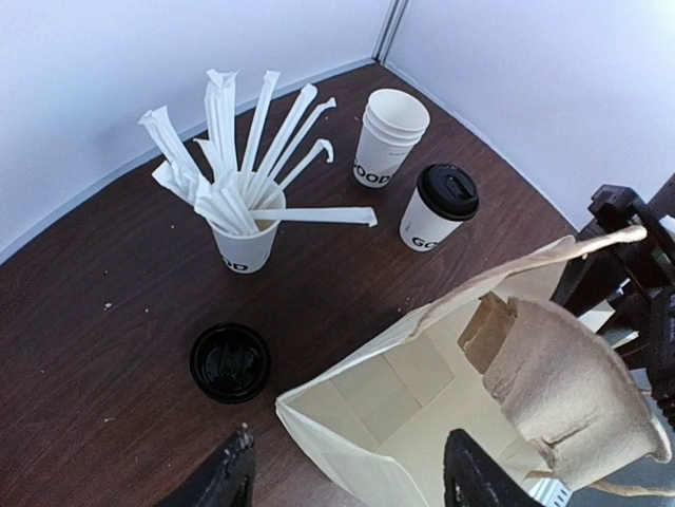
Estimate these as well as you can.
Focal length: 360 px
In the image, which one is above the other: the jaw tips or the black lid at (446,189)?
The black lid at (446,189).
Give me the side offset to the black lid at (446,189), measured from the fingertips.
Right 11.9 centimeters.
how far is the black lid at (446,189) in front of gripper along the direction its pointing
36.4 centimeters.
